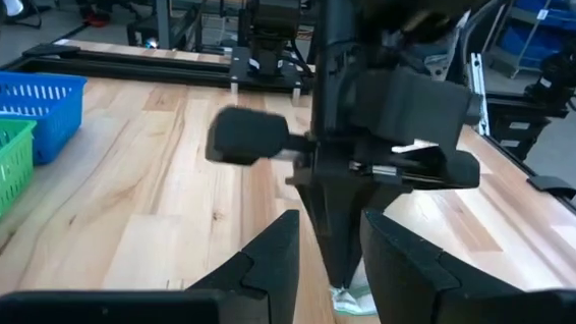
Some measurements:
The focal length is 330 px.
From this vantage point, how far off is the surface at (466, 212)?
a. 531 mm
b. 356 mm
b.
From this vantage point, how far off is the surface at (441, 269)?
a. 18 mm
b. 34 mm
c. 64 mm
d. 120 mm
c.
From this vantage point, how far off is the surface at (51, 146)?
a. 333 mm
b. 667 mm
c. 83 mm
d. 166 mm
a.
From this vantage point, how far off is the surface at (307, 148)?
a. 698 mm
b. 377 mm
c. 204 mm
c.
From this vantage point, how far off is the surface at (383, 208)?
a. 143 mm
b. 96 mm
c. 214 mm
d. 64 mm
c.
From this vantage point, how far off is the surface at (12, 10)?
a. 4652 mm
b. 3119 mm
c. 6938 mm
b.
